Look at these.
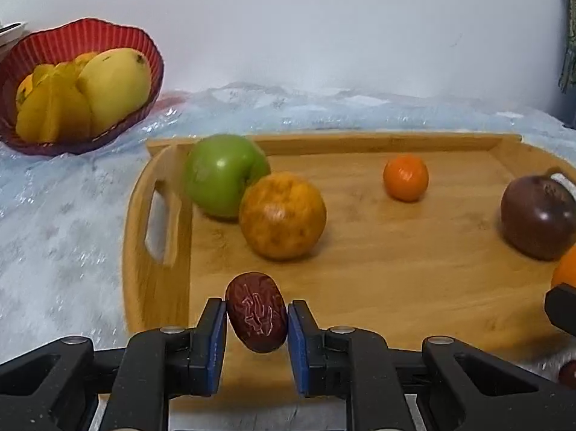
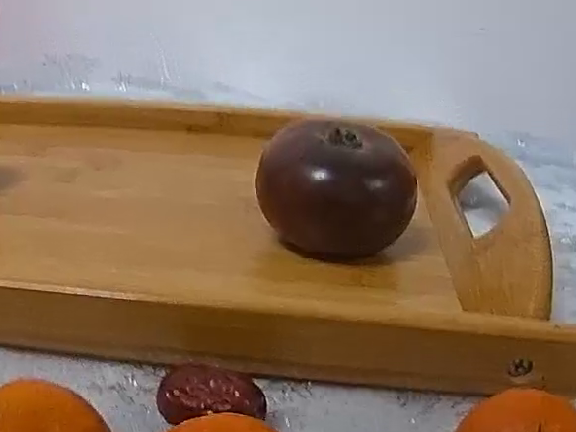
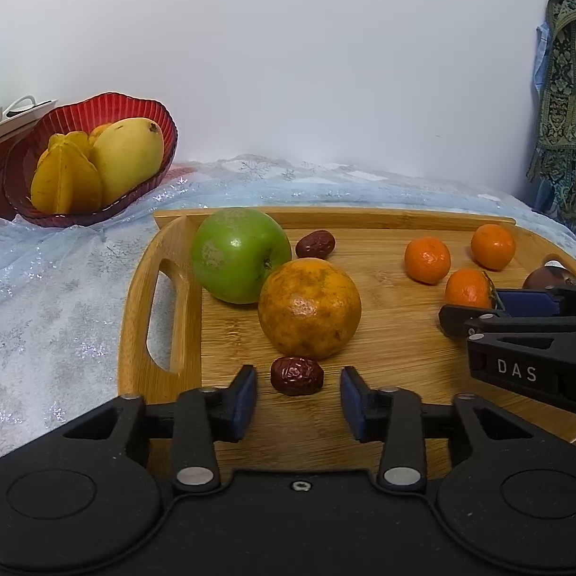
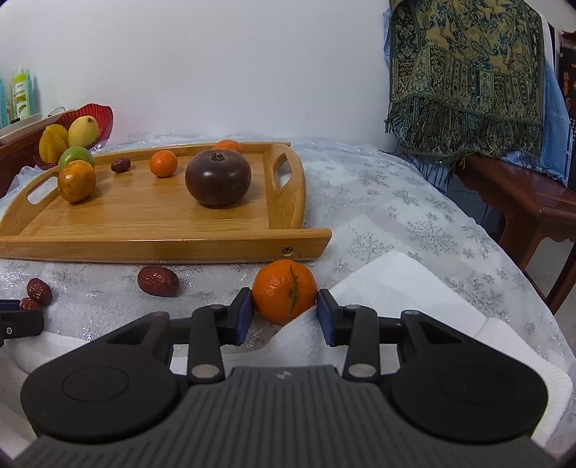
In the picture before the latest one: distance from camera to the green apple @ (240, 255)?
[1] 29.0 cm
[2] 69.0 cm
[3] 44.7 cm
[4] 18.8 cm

4

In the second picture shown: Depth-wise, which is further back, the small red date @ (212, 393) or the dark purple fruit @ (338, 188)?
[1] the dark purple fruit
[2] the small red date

1

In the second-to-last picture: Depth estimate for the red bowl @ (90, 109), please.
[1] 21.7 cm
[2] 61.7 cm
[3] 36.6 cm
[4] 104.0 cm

3

